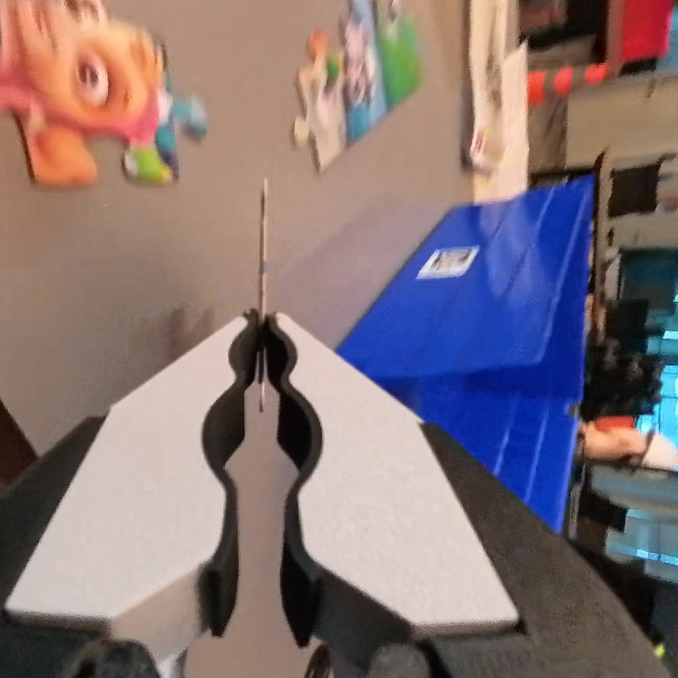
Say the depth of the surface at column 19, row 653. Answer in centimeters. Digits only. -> 5.4
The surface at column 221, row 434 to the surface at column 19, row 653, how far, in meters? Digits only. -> 0.048
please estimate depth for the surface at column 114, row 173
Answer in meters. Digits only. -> 0.157
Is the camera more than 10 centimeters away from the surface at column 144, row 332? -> Yes
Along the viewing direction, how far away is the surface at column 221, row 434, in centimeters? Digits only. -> 9.7
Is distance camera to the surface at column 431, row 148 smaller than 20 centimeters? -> No
